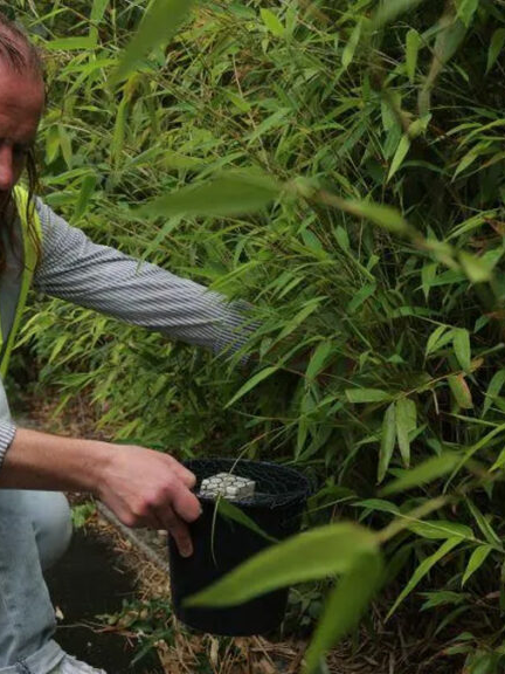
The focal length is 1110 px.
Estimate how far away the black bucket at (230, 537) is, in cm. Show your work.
Opposite edges: (239, 459), (239, 636)
Physical size ~ 33.0 cm
Size in the image = 636 - 459 = 177 px
Depth = focal length * physical size / size in the image = 1110 * 33.0 / 177 = 206.9 cm
